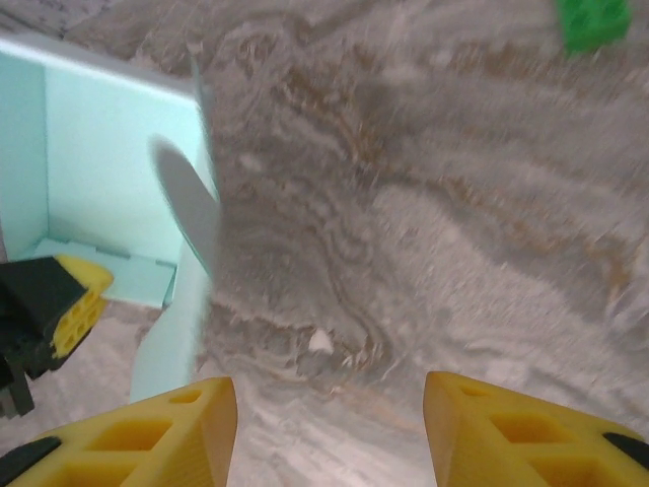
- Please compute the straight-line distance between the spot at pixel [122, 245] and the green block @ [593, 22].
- 13.6 in.
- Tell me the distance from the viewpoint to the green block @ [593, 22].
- 9.1 in.
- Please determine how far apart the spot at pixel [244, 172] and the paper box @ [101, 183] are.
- 5.3 in.
